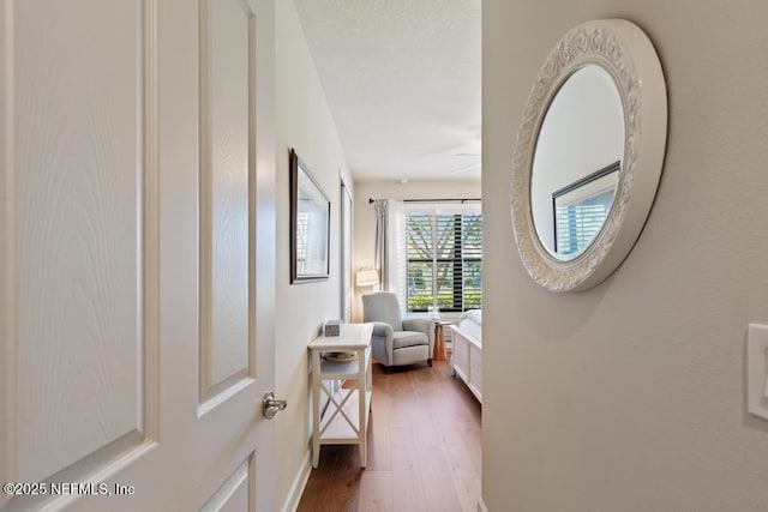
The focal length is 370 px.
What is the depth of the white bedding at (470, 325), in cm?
399.1
